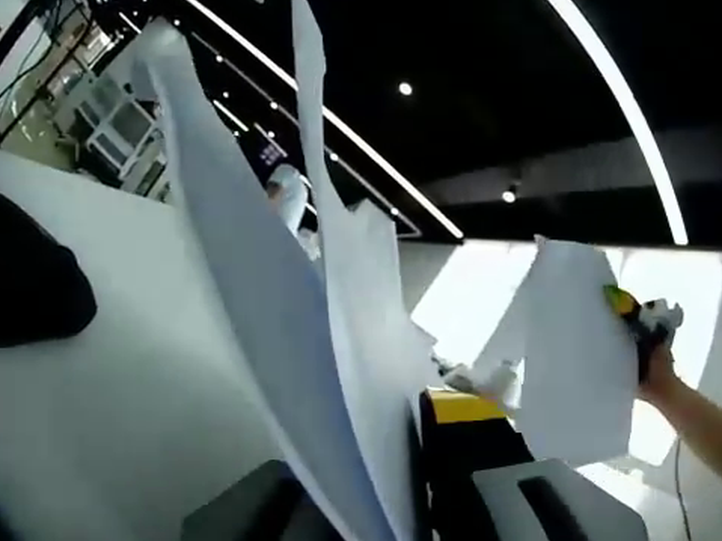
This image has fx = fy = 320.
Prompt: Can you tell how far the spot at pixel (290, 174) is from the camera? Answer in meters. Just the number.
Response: 2.44

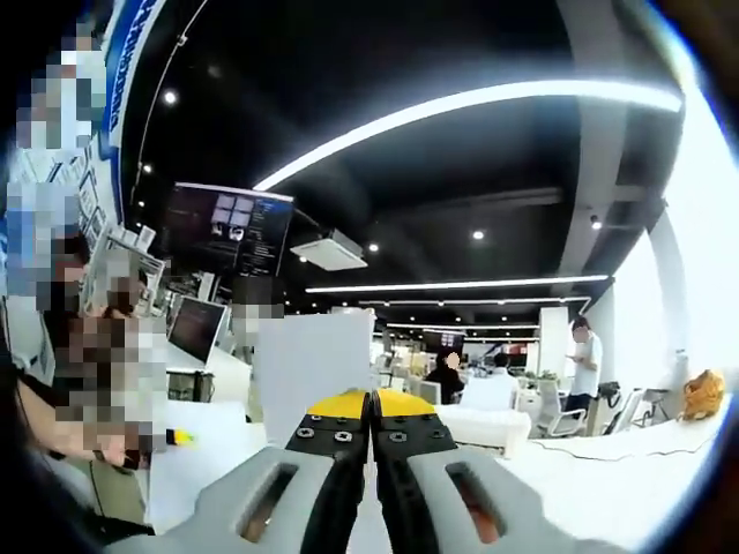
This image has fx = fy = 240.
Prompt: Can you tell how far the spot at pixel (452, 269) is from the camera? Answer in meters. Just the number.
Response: 4.11

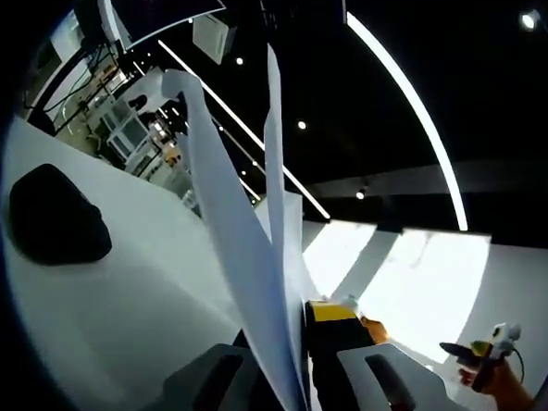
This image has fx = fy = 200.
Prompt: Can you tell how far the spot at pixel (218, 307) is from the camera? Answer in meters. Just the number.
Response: 0.22

